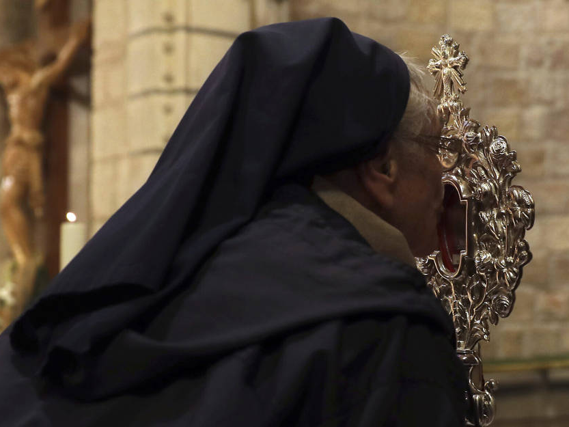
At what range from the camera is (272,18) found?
8.80 meters

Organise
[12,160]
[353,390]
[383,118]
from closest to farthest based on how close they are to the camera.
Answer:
[353,390] → [383,118] → [12,160]

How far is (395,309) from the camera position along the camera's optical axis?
2099 millimetres

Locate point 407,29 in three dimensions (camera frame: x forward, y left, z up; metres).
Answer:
(10.06, -0.68, 1.02)

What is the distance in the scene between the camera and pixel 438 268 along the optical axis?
3.72 metres

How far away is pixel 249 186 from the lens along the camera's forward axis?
2.28 m

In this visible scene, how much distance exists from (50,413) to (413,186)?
737mm

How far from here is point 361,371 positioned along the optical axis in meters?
2.07

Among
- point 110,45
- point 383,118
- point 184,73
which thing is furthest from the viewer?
point 110,45

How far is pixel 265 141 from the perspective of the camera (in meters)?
2.31

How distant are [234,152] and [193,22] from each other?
234 inches

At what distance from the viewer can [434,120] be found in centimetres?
278

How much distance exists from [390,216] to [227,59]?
0.39 meters

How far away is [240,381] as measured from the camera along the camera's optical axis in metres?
2.04

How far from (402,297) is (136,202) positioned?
16.9 inches

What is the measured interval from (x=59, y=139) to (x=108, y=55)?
9.02 feet

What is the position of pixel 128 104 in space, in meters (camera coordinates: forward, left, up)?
(8.56, 0.74, 0.51)

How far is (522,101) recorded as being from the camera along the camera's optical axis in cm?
1046

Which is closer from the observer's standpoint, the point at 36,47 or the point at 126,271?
the point at 126,271

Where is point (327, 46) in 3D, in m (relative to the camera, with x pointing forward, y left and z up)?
(2.40, -0.06, 0.22)

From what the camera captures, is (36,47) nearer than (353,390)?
No

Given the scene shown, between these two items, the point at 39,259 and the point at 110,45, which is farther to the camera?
the point at 39,259

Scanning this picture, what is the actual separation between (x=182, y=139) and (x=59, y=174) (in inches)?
396
